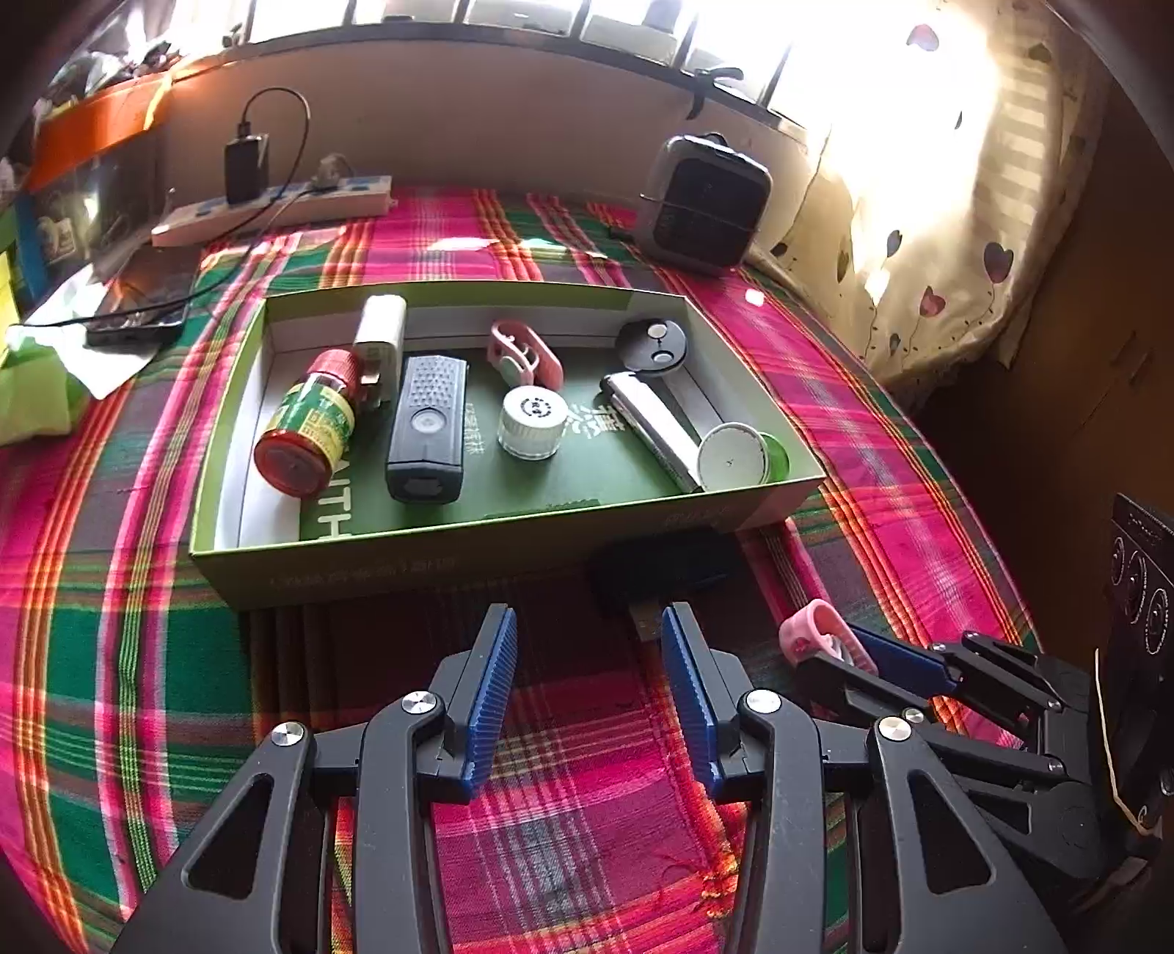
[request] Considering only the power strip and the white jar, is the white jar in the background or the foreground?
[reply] the foreground
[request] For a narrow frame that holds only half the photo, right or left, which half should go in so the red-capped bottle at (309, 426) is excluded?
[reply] right
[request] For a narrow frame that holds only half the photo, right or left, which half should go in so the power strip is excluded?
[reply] right
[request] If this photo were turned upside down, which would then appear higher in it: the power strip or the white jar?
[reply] the white jar
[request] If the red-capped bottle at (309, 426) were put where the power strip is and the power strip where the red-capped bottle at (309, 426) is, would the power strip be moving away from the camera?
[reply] no
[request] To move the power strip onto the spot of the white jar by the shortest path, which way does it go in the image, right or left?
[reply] right
